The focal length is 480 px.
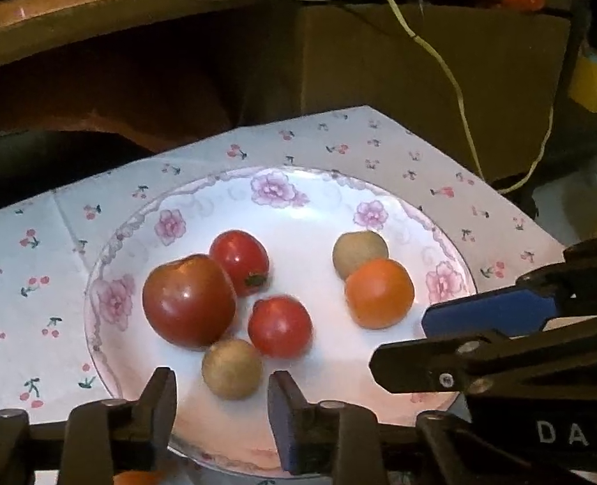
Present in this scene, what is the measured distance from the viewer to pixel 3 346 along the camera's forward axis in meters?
0.211

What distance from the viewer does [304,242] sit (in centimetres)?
27.1

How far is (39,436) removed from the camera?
0.088m

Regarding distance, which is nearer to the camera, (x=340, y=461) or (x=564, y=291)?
(x=340, y=461)

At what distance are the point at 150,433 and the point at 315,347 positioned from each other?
0.127 metres

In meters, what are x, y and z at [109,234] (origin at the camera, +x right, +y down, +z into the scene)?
(-0.117, -0.006, 0.279)

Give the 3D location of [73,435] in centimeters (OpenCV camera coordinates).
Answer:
(-4.5, 4.0, 8.3)

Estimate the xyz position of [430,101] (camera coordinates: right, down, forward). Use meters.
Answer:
(0.139, -0.144, 0.464)

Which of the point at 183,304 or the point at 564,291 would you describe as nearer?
the point at 564,291

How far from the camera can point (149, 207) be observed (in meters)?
0.249

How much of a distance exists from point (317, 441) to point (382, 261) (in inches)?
5.06

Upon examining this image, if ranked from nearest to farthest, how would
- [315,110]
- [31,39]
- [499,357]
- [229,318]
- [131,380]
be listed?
[499,357] → [131,380] → [229,318] → [31,39] → [315,110]

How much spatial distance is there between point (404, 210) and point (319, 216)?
1.99 inches

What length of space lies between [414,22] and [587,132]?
665 millimetres

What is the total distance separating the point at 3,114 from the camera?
0.311 meters

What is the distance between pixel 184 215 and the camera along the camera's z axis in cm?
26.1

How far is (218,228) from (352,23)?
22.6 centimetres

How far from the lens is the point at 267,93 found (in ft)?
1.449

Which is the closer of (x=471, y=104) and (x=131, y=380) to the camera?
(x=131, y=380)

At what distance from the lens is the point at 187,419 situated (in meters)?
0.180

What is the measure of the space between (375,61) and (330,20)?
0.065 meters

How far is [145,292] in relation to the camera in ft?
0.656

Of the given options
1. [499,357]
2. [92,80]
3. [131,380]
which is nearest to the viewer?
[499,357]
